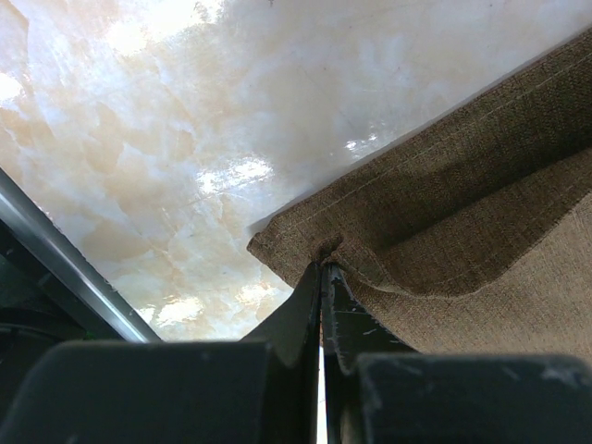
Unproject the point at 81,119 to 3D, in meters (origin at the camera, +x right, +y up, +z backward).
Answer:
(-0.071, 0.034, -0.137)

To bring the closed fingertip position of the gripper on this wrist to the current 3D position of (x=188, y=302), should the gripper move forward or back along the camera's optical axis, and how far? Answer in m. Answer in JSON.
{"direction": "forward", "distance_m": 0.045}

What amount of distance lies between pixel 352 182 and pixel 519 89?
0.212 feet

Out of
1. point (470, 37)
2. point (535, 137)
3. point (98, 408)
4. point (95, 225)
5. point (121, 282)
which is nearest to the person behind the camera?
point (98, 408)

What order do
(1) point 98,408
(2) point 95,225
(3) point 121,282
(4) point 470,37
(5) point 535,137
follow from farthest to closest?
(3) point 121,282 → (2) point 95,225 → (5) point 535,137 → (4) point 470,37 → (1) point 98,408

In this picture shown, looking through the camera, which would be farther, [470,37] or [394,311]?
[394,311]

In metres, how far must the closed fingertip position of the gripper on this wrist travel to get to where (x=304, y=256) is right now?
0.02

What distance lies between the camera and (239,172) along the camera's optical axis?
14.9 centimetres

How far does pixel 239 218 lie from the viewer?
0.16 metres

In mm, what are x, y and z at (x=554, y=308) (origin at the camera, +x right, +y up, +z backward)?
(133, -44, -195)

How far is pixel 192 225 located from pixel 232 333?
0.07 meters

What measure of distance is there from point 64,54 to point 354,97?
3.52 inches

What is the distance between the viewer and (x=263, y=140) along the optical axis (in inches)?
5.54

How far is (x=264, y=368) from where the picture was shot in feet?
0.11

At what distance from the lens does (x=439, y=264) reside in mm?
156

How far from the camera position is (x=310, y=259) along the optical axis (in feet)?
0.56

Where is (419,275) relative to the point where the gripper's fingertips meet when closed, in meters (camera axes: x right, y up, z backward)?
(0.040, -0.002, -0.010)

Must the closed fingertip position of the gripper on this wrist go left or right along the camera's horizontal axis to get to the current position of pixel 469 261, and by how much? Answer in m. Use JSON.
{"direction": "right", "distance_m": 0.058}

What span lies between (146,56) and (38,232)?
90 millimetres

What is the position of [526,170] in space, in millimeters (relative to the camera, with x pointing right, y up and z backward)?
(90, 20, -149)

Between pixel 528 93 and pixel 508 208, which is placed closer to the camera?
pixel 528 93

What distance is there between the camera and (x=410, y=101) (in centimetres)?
13.1

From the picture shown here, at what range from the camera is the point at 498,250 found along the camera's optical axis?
150 mm

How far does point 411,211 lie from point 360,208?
21 millimetres

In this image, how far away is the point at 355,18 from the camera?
0.380 feet

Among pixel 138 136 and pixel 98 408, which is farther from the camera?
pixel 138 136

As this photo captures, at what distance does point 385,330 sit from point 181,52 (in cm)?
9.9
